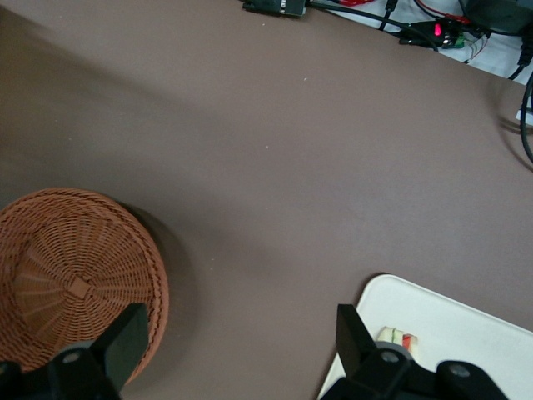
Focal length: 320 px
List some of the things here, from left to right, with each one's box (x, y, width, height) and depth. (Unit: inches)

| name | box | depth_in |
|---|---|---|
| brown wicker basket | [0, 188, 168, 192] | 18.7 |
| white tray | [318, 275, 215, 125] | 18.0 |

